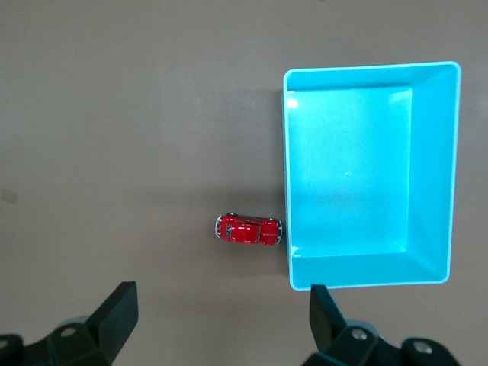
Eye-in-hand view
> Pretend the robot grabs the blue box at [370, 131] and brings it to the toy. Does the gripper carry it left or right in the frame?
left
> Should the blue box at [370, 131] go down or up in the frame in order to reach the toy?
down
